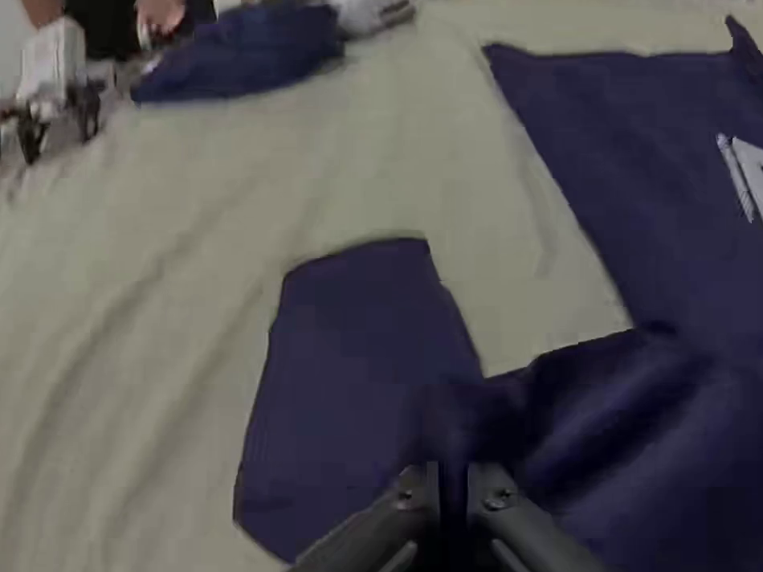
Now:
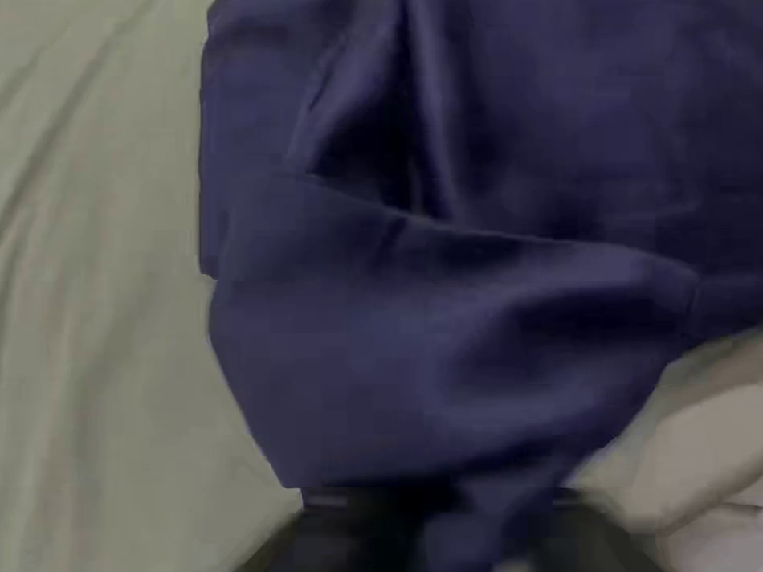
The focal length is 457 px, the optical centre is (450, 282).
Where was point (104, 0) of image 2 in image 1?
[246, 200]
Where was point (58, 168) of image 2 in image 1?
[205, 456]
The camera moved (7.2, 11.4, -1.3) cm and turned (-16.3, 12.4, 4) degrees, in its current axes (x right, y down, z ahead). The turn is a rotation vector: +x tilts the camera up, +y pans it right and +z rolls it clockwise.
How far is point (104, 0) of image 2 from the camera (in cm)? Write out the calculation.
In image 1: (246, 200)
Lens distortion: too large to triangulate
Depth: about 27.9 cm
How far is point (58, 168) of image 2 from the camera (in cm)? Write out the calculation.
In image 1: (205, 456)
Lens distortion: too large to triangulate
Depth: about 20.7 cm
